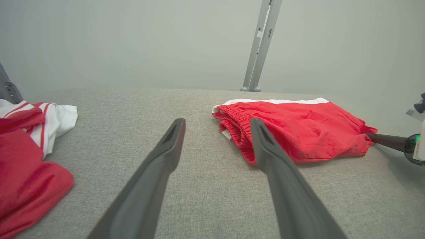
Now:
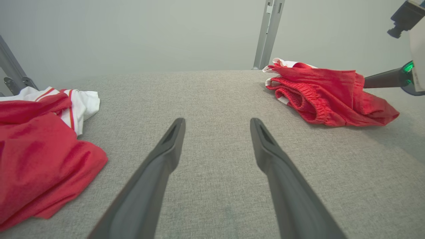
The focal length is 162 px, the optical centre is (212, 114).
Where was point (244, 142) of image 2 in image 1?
[221, 169]
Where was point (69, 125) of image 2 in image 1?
[37, 143]
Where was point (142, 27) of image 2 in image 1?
[134, 42]
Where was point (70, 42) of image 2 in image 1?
[59, 51]
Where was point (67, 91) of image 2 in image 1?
[42, 106]
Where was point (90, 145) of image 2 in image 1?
[57, 167]
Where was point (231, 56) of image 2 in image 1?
[222, 75]
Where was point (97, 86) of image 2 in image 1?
[78, 99]
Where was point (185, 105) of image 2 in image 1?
[166, 126]
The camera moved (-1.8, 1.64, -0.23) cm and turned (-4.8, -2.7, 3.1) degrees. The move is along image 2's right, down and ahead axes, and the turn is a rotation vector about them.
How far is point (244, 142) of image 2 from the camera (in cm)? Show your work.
In image 1: (221, 169)
Lens distortion: small
Without the rotation = (221, 169) rotated by (4.8, 2.7, -3.1) degrees = (231, 154)
Shift in x = 231 - 244 = -13 px
Pixels from centre = 231 - 212 = 19 px
Depth = (focal length * move right - pixels from centre * move ahead) / shift = (162 * (-1.8) - 19 * (-0.23)) / (-13) = (-291.6 - (-4.37)) / (-13) = -287.23 / (-13) = 22.1 cm
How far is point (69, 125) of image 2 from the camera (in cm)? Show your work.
In image 1: (37, 143)
Lens distortion: too large to triangulate
Estimated depth ~ 20.3 cm
